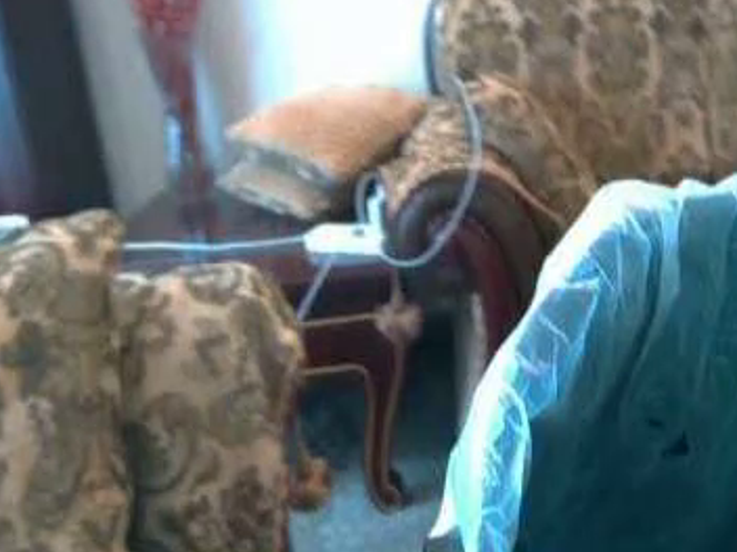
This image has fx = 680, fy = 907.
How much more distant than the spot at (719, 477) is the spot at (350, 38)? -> 1.92 meters
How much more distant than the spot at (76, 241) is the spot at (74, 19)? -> 1.29 meters
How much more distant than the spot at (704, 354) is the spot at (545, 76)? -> 1.58 meters
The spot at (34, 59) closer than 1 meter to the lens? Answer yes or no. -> no
